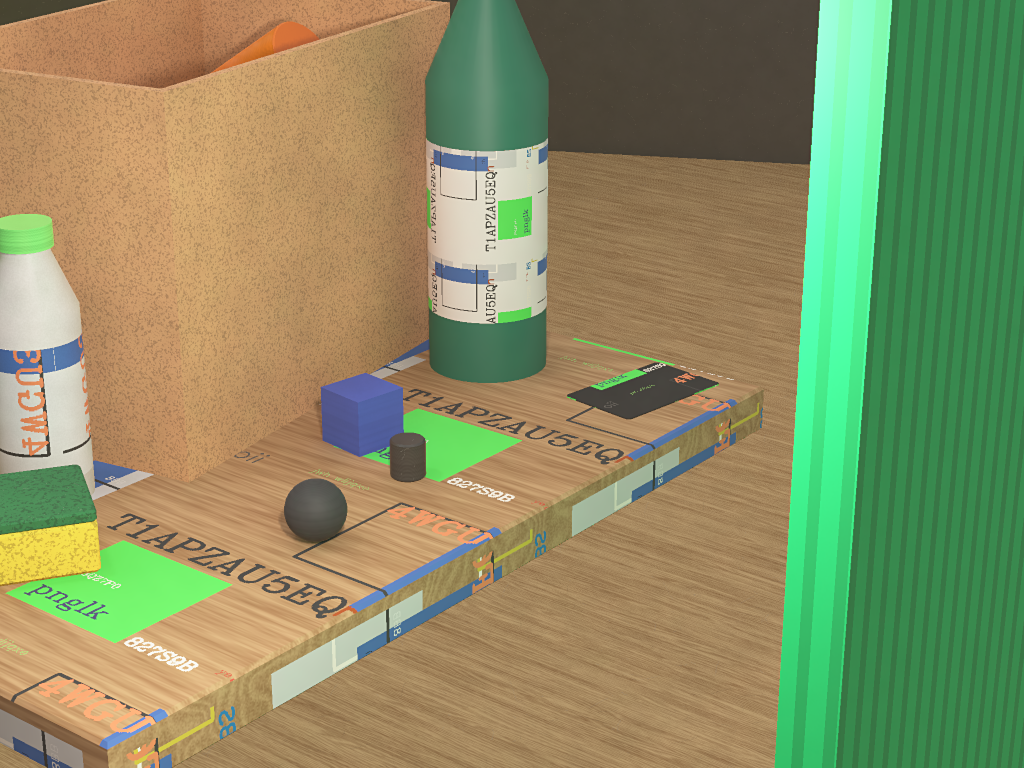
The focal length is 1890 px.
* **viewer distance to the block seen at (361, 413):** 108 cm
* **distance from the card seen at (642, 390) to the ball seen at (315, 510):** 29 cm
* **the card seen at (642, 390) z-depth:** 118 cm
* **3D dist the cylinder seen at (407, 457) to the block seen at (361, 413):** 5 cm
* **depth reading for the surface at (316, 222):** 113 cm
* **the surface at (398, 114) distance from the surface at (487, 354):** 16 cm
* **the ball seen at (315, 510) z-depth:** 97 cm
* **the surface at (268, 79) distance from lens:** 106 cm
